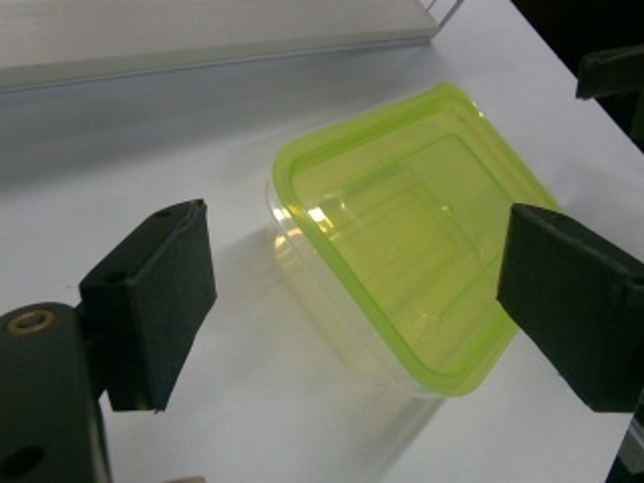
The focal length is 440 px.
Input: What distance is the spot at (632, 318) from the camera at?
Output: 72 millimeters.
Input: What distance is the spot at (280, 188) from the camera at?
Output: 155 millimeters.
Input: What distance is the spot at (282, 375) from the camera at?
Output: 173 millimeters.
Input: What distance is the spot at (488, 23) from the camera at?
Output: 449 millimeters.
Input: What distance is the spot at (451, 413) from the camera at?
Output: 201 millimeters.
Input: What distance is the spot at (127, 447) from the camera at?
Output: 138 millimeters.
